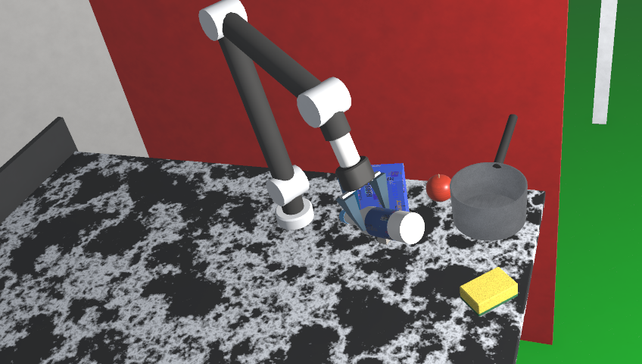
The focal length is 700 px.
How far does the camera sit from the spot at x=305, y=188?
1.67 meters
Depth of the bottle @ x=389, y=224 from the viewer?
1.34 meters
Is the pot @ x=490, y=193 more in the foreground than the sponge @ x=488, y=291? Yes or no?
no
Which sits further from the lens, the spot at x=243, y=14 or the spot at x=461, y=127?
the spot at x=461, y=127
If I'm looking through this camera, how far away is the spot at x=493, y=219?
1.52 meters
Let me know the depth of the spot at x=419, y=316.
1.42 meters
Need depth of the spot at x=306, y=77 from the camera.
1.34 meters
What's the distance to the spot at x=248, y=49 from the camera position?
1.42 meters
